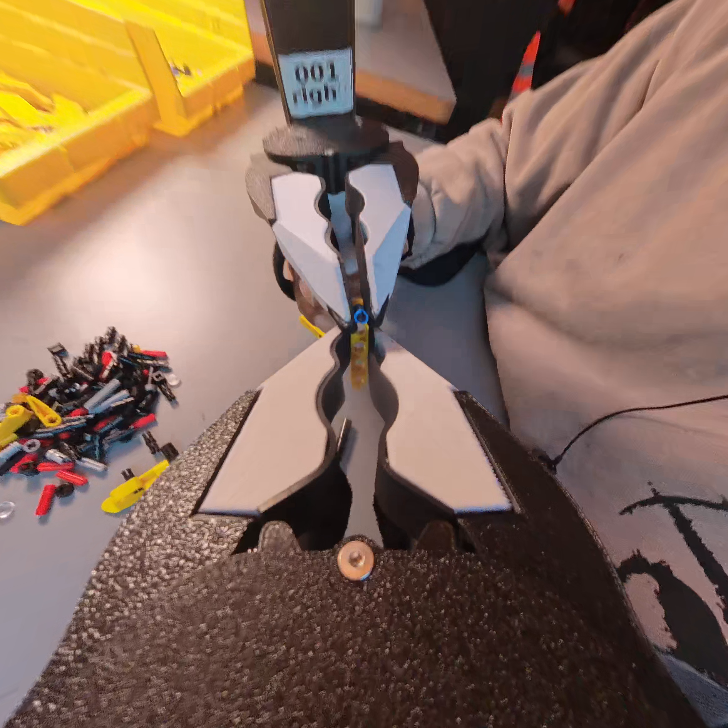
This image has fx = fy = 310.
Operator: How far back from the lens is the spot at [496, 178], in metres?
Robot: 0.341
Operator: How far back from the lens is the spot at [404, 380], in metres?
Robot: 0.102
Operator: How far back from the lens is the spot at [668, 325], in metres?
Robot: 0.179
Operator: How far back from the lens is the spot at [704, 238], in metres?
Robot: 0.174
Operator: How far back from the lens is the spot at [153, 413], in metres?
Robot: 0.218
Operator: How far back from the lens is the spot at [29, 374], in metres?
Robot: 0.205
